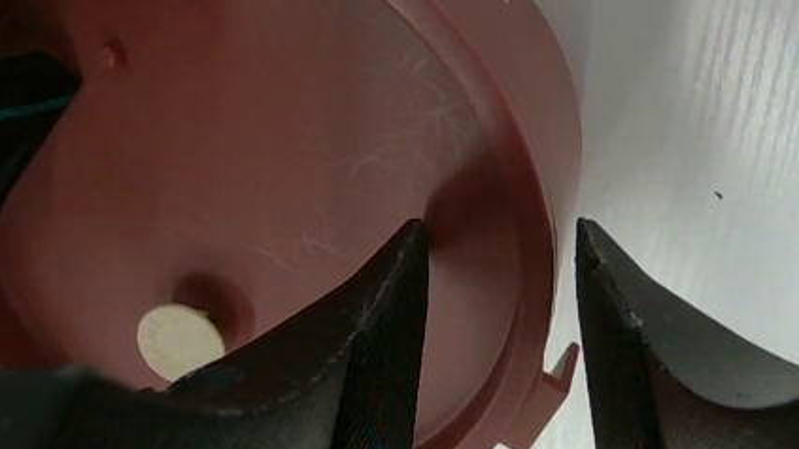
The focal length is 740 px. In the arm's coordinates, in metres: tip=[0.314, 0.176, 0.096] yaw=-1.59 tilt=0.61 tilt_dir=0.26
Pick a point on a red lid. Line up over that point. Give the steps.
Red lid: at (316, 70)
Spot straight below the gripper: (498, 240)
Offset right in the picture ≈ -0.037 m
Offset up in the picture ≈ 0.033 m
Picture right, in the arm's axes = (cos(yaw), sin(yaw)) = (cos(-1.59), sin(-1.59)) = (-0.019, -1.000)
Picture up, in the arm's axes = (-sin(yaw), cos(yaw)) = (1.000, -0.019)
Move = offset right · picture right + offset up · picture up = -0.037 · (-0.019, -1.000) + 0.033 · (1.000, -0.019) = (0.034, 0.036) m
Target = tip + move = (0.314, 0.176) + (0.034, 0.036) = (0.348, 0.212) m
Length of the move = √(0.034² + 0.036²) = 0.050 m
Lined up before the move (within 0.02 m)? 0.050 ≥ 0.02, so no
